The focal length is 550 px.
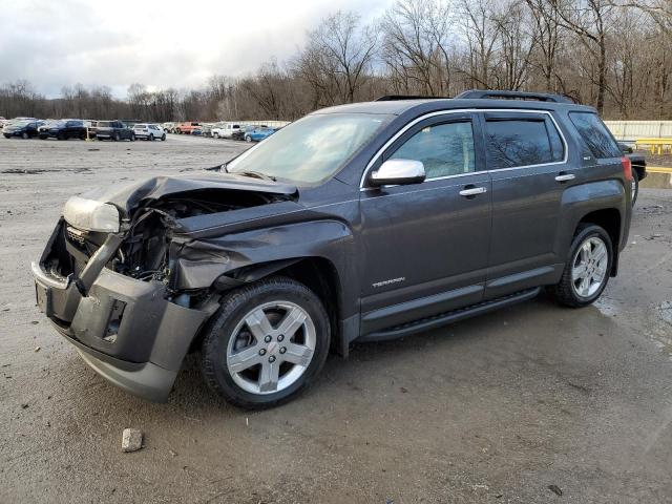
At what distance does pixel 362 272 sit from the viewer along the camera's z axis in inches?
139

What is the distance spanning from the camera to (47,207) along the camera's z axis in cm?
1030

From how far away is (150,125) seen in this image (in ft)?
167

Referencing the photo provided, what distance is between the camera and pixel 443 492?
2617 mm

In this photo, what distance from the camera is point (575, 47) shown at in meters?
41.0

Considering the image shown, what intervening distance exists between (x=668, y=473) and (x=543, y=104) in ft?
10.6

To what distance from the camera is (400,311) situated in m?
3.77

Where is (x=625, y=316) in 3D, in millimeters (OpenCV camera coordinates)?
(2675, 597, 5070)

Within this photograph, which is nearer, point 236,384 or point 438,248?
point 236,384

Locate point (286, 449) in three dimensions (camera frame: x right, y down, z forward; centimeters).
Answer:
(-27, 106, 294)

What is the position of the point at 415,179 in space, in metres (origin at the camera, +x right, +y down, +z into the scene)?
(0.50, -0.46, 3.49)

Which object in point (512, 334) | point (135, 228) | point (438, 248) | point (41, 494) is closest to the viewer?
point (41, 494)

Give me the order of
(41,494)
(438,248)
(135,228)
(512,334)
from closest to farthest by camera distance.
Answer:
(41,494) → (135,228) → (438,248) → (512,334)

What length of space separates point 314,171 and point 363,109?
2.68 feet

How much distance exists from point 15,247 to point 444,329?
18.5 feet

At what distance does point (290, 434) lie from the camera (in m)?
3.08

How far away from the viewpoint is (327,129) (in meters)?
4.20

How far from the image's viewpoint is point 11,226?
8.44 metres

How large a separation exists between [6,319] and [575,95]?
1708 inches

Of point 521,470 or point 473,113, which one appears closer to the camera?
point 521,470

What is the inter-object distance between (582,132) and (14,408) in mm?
4981

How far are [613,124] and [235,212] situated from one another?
122 feet

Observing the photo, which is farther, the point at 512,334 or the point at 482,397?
the point at 512,334
